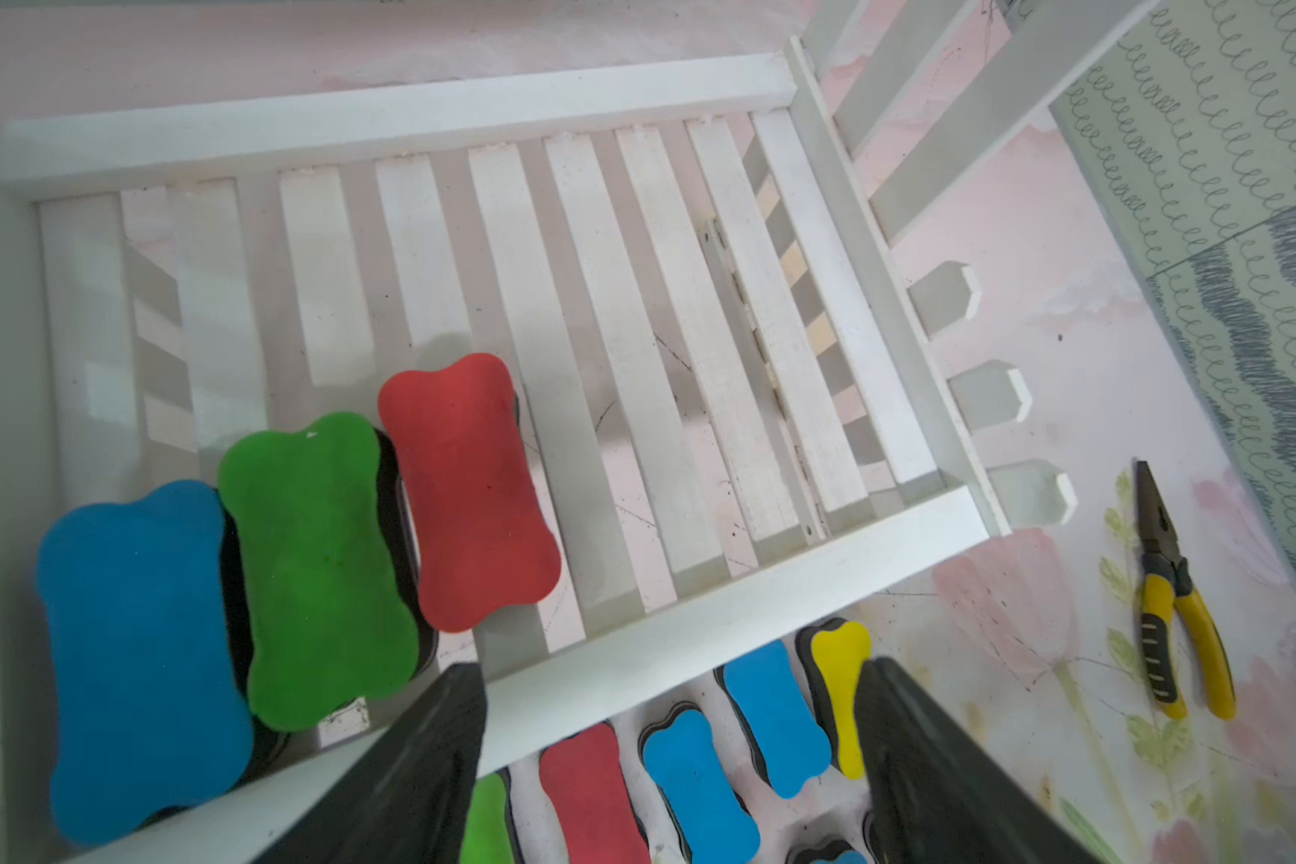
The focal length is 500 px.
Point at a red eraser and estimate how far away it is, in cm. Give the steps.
Pixel: (489, 552)
Edges: (436, 371), (497, 608)
Span in pixels = √((497 − 436)² + (608 − 371)²) = 245 px
True span ≈ 6.6 cm
Depth = focal length × true span / span in pixels = 500 × 6.6 / 245 = 13.5 cm
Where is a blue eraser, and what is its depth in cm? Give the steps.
Pixel: (717, 828)
Edges: (667, 804), (725, 777)
Span in pixels = √((725 − 667)² + (804 − 777)²) = 64 px
True span ≈ 3.1 cm
Depth = focal length × true span / span in pixels = 500 × 3.1 / 64 = 24.2 cm
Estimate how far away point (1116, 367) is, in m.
0.413
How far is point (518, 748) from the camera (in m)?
0.136
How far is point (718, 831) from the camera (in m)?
0.249
